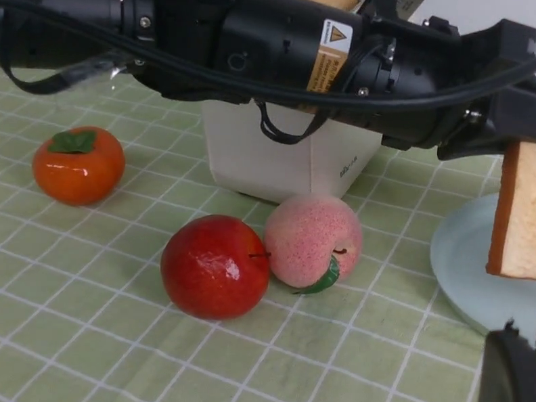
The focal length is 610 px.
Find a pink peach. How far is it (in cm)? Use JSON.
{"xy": [315, 225], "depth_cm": 46.1}
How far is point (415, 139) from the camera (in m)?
0.327
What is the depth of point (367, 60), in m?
0.310
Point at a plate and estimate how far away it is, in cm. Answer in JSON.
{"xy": [492, 299], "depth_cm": 47.9}
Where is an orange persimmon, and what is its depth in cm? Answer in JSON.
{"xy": [80, 162], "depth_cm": 58.5}
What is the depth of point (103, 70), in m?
0.281
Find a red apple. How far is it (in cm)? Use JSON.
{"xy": [215, 272], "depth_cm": 44.0}
